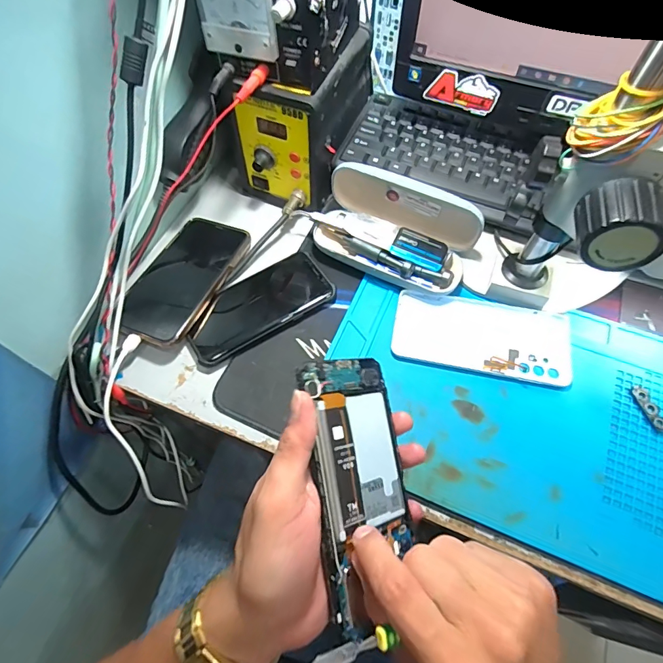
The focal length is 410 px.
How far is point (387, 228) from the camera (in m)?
0.384
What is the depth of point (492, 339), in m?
0.398
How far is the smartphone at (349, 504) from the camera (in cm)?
26.0
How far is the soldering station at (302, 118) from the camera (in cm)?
45.7
